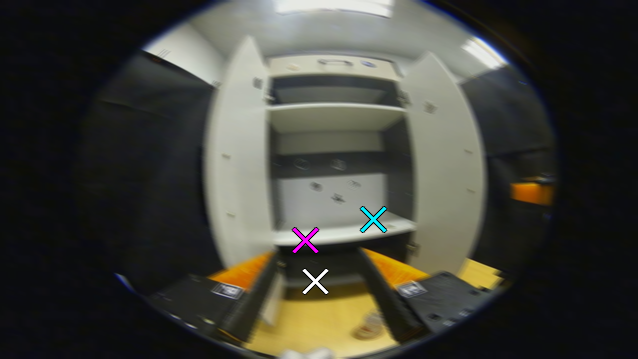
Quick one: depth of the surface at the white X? 43.3 cm
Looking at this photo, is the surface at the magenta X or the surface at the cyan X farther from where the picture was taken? The surface at the cyan X
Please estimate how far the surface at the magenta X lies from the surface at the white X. 19.8 cm
